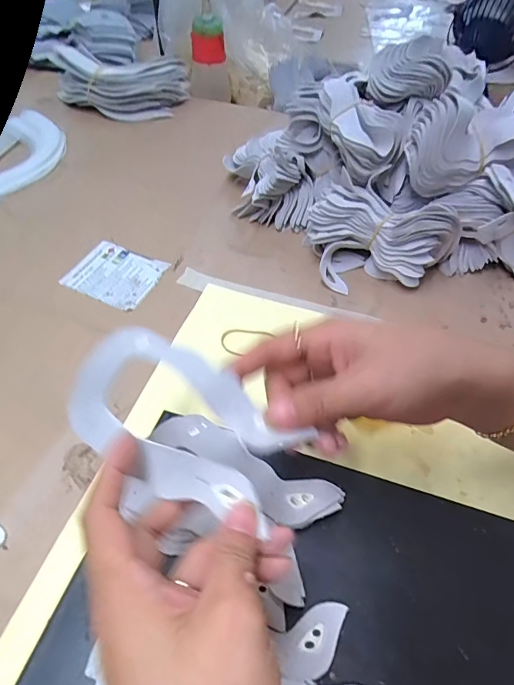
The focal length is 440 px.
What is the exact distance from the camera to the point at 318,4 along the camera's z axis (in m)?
1.063

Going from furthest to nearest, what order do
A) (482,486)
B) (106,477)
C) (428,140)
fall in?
(428,140), (482,486), (106,477)

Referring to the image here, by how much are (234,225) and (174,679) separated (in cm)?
43.6

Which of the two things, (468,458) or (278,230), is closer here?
(468,458)

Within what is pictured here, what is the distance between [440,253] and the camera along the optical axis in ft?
1.442

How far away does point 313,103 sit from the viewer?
1.453ft

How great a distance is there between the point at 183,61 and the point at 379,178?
1.407 ft

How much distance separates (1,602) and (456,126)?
48.9 cm

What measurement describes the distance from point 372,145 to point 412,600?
1.224 feet

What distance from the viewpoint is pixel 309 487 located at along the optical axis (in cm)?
29.0

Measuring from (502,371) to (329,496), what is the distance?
12.9 cm

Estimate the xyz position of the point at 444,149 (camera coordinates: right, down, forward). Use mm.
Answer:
(163, -168, 385)

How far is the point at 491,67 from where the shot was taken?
0.765 meters

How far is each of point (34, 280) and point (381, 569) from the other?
406 mm

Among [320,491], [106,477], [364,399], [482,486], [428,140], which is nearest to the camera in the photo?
[106,477]

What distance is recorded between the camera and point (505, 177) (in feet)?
1.304

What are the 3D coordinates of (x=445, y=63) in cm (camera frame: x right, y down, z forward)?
(17.9, -26.6, 42.2)

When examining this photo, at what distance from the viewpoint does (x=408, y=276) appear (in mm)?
432

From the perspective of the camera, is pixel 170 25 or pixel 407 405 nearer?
pixel 407 405

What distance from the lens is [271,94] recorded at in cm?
70.5

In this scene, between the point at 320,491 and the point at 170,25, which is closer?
the point at 320,491

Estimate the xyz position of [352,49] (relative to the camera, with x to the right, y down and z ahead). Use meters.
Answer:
(0.206, -0.634, 0.959)

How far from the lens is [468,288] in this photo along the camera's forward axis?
455 mm
